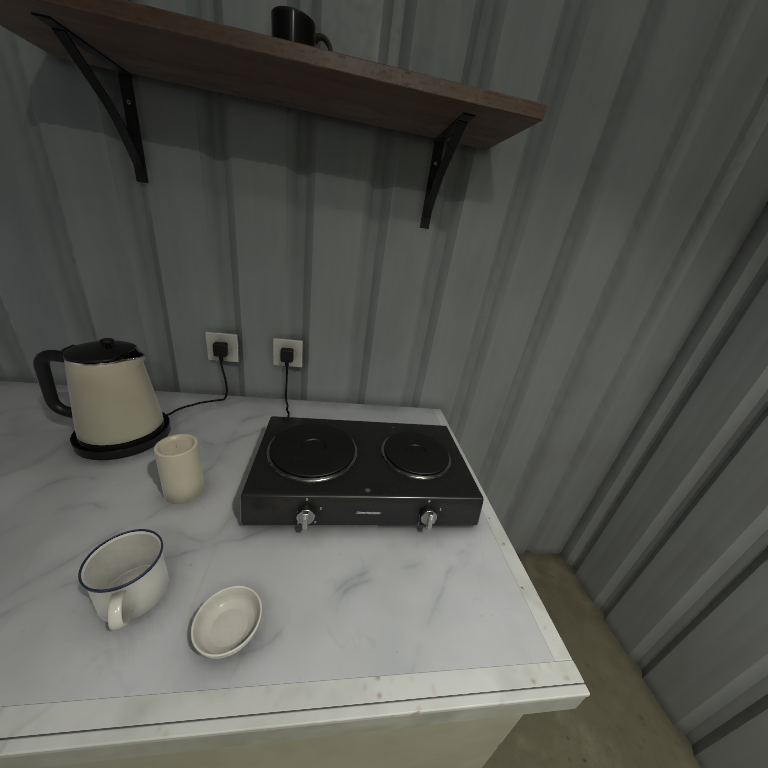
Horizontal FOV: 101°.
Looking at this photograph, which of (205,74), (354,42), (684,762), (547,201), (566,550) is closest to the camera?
(205,74)

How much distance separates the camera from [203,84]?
0.621 metres

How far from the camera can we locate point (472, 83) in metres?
0.708

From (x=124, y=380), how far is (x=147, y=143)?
51.5cm

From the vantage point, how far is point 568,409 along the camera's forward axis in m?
1.143

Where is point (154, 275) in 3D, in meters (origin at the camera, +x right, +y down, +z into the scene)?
(-0.594, -0.281, 0.808)

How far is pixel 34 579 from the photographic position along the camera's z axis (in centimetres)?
45.1

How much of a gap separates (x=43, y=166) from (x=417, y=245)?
0.858 meters

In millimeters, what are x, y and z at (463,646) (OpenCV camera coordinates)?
(115, 380, 452)

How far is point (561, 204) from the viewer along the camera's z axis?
827mm

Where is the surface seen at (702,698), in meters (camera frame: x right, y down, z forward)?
(0.966, 0.953, 0.946)

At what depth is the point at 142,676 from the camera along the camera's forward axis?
0.376 m

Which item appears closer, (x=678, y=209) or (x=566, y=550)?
(x=678, y=209)

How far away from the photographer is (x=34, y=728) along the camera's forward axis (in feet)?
1.080

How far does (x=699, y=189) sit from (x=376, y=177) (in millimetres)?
881

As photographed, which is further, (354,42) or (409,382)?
(409,382)

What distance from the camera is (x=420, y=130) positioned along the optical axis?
2.261 ft

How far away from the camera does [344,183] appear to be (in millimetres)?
750

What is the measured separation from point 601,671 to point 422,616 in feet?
3.875

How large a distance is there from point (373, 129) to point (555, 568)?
6.021 ft

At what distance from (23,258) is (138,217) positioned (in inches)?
11.37

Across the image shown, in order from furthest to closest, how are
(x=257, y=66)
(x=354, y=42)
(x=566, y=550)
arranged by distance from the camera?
(x=566, y=550)
(x=354, y=42)
(x=257, y=66)

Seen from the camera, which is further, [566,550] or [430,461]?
[566,550]
